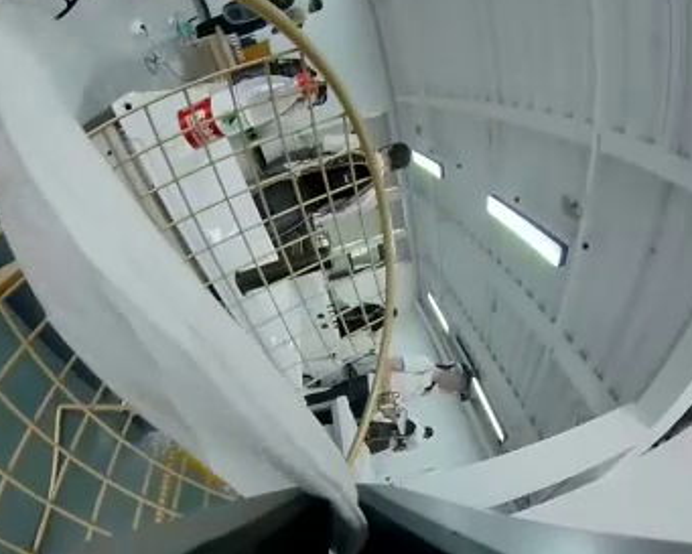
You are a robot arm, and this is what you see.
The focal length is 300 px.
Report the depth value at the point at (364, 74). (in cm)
462.5 centimetres
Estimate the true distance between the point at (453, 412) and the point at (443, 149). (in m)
4.013 metres
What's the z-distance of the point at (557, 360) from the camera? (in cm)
242.2 centimetres
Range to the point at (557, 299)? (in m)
2.616 metres
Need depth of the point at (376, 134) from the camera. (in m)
5.254 metres
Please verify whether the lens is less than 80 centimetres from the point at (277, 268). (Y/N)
Y
